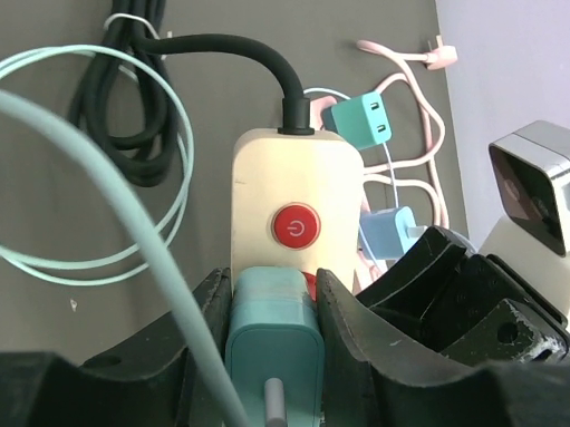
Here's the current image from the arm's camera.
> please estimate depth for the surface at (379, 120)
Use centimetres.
34.8 centimetres or so.
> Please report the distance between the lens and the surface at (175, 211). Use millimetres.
It's 296 millimetres away.
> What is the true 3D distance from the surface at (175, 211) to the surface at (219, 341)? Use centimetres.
Estimated: 19.3 centimetres.
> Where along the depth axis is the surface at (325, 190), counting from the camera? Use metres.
About 0.149 metres from the camera.
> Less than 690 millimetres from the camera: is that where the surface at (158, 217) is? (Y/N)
Y.
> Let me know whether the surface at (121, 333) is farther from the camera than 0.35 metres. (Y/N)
N.
